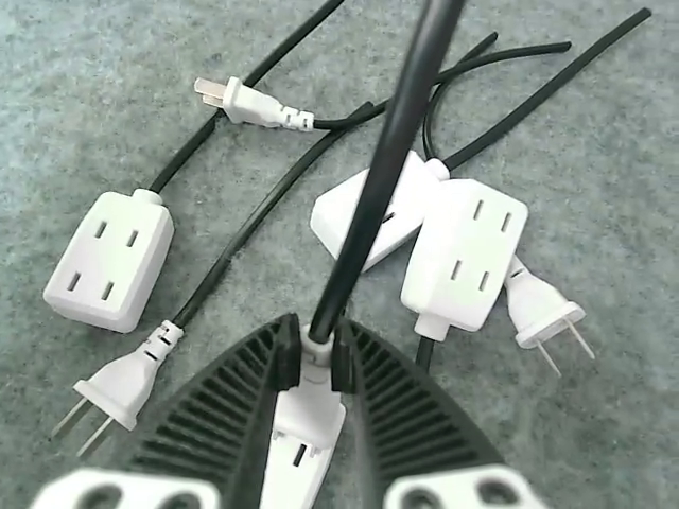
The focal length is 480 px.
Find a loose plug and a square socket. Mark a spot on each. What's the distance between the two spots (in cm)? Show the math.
Loose plug: pixel (541, 309), depth ≈ 16.9 cm
Square socket: pixel (464, 255), depth ≈ 17.0 cm
Difference across the image ≈ 3.3 cm
Depth difference = 17.0 − 16.9 = 0.1 cm
Total distance = √(difference across the image² + depth difference²) = √(3.3² + 0.1²) = 3.3 cm
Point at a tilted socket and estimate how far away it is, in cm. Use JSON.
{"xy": [340, 216], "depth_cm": 17.1}
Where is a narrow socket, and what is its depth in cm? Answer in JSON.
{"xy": [299, 457], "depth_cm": 15.0}
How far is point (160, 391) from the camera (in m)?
0.179
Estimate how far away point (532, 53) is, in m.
0.226
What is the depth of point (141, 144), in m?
0.219
